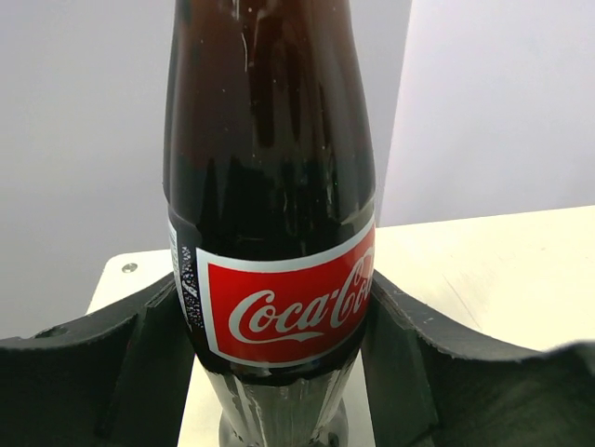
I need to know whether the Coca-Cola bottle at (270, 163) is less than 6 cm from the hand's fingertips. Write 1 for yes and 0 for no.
0
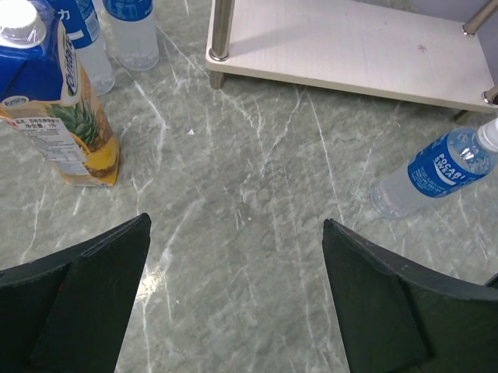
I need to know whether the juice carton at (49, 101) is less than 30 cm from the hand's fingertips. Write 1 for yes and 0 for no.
1
